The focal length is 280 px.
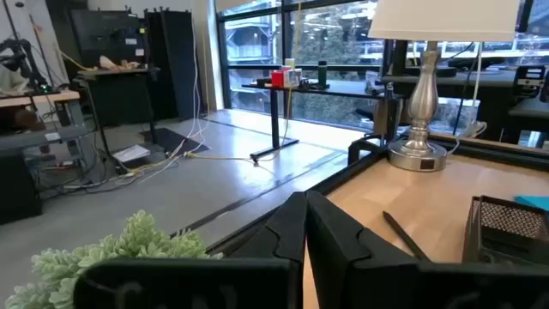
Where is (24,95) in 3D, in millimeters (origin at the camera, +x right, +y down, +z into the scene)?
(-2028, -496, 2206)

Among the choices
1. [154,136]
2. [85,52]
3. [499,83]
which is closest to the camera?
[499,83]

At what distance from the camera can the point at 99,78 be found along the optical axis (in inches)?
110.53

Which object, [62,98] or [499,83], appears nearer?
[499,83]

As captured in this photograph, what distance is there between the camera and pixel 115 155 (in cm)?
292.1

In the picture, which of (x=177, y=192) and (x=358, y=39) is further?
(x=358, y=39)

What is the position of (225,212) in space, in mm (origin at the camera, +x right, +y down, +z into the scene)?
(-388, 411, 2081)

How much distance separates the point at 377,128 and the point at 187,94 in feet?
10.25

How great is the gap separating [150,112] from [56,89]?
94.4cm

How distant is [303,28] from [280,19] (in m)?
0.43

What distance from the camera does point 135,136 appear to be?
368.9 cm

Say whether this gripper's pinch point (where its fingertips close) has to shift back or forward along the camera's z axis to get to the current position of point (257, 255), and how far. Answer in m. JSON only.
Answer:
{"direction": "back", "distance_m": 0.050}

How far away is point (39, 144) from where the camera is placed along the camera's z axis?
85.43 inches

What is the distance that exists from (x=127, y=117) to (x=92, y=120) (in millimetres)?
398

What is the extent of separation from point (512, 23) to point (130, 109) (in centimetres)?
338.1

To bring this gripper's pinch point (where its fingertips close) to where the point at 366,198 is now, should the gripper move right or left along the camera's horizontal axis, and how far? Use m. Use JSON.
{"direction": "right", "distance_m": 0.151}

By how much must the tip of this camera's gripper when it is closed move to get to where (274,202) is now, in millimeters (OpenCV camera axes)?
(-34, 336, 2111)

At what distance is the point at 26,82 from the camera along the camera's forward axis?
232.0cm

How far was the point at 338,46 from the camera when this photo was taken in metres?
3.75

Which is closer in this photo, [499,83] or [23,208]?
[499,83]

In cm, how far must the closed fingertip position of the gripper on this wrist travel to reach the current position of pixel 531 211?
45.3

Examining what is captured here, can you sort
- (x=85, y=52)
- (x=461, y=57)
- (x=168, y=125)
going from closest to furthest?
(x=461, y=57), (x=85, y=52), (x=168, y=125)

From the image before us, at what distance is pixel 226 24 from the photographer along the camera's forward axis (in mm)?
4920

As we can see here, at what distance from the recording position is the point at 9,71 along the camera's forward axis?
7.436 feet

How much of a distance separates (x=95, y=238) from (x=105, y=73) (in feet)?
5.38

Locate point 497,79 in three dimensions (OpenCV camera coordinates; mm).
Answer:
(710, -251, 882)

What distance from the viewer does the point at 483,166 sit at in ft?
2.01
